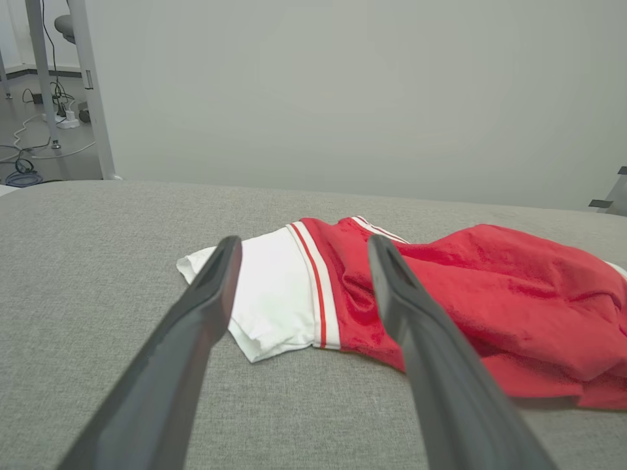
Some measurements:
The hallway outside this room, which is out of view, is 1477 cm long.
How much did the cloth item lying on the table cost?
I can't tell its price from the photo.
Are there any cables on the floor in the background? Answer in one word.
Yes
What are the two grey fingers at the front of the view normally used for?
Gripping and picking up objects
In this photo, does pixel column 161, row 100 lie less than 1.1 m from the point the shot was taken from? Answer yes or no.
Yes.
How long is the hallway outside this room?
The hallway outside this room is 1477 cm long.
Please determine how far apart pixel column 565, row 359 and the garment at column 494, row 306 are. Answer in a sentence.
Measured point to point, pixel column 565, row 359 and the garment at column 494, row 306 are 0.050 m apart.
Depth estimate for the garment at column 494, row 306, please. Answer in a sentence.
The range from the camera to the garment at column 494, row 306 is 0.239 m.
